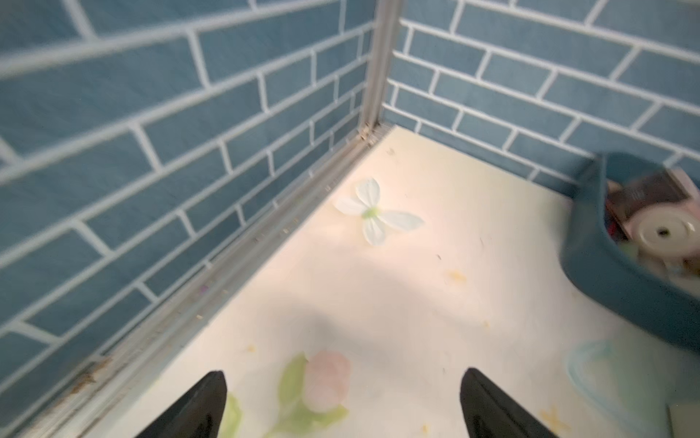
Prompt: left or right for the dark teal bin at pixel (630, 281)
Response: right

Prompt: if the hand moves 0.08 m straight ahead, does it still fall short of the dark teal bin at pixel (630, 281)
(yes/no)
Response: yes

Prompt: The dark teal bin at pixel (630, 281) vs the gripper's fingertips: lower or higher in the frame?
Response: higher

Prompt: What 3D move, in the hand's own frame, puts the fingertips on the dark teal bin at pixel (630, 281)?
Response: right: 0.277 m; down: 0.055 m; forward: 0.128 m

